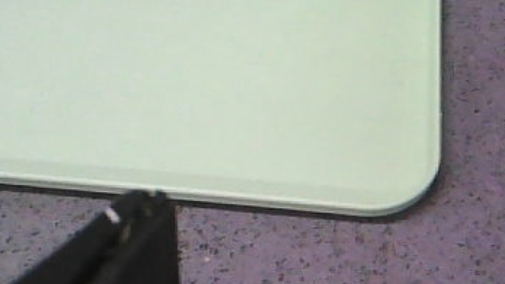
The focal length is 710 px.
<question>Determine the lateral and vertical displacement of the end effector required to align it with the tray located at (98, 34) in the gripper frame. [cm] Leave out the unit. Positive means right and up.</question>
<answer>(-14.8, -7.1)</answer>
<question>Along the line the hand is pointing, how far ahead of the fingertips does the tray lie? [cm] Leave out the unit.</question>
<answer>28.8</answer>
